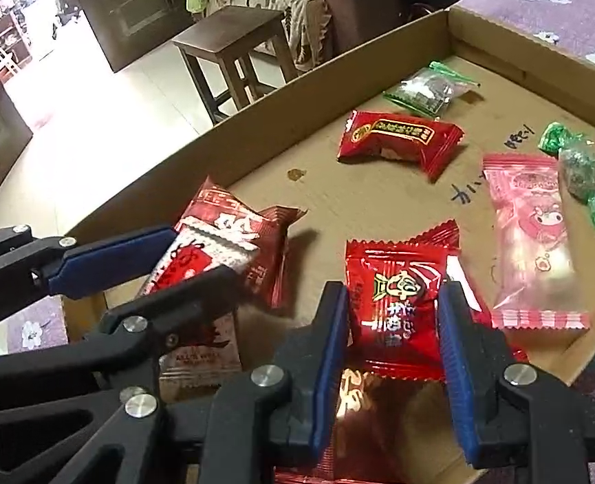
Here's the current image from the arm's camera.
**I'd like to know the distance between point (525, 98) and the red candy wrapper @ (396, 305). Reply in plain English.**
It's about 0.189 meters.

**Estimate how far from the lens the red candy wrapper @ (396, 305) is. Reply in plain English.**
I'd say 0.116 meters.

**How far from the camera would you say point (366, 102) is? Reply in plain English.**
Depth: 0.262 meters.

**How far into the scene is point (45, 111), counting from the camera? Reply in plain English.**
Looks like 2.622 meters.

